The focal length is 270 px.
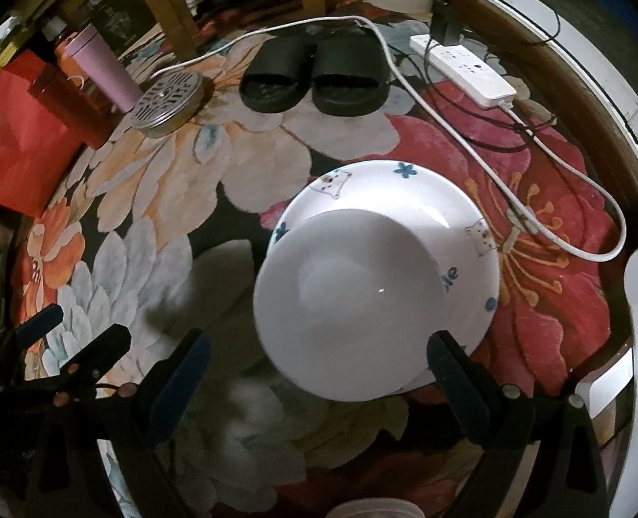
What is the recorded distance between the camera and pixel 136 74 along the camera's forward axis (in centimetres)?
42.5

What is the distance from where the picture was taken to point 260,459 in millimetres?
211

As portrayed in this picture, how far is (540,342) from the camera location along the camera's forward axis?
0.677 ft

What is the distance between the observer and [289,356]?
5.50 inches

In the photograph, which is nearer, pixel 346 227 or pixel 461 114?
pixel 346 227

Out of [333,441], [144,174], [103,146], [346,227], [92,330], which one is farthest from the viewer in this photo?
[103,146]

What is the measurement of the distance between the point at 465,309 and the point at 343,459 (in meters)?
0.173

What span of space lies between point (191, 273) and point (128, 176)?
21.8 centimetres

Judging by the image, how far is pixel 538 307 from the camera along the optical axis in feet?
0.710

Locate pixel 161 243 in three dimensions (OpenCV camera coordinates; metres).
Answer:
(-0.190, -0.020, 0.287)

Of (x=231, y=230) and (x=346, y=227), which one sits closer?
(x=346, y=227)

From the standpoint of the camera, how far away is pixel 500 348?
21.4 centimetres

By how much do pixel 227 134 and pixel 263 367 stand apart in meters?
0.288

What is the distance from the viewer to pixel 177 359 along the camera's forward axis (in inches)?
3.26

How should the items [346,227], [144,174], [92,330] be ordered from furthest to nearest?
[144,174]
[92,330]
[346,227]

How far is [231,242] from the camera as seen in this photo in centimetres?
27.5

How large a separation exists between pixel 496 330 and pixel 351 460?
0.188 m

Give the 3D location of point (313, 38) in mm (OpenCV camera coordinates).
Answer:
(-6, -312, 289)

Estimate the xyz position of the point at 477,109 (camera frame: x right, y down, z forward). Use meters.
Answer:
(0.225, -0.213, 0.292)

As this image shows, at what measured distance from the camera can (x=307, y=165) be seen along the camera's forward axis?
290mm

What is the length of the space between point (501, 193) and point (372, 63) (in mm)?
230

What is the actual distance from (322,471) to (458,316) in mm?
190

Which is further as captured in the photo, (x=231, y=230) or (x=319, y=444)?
(x=231, y=230)
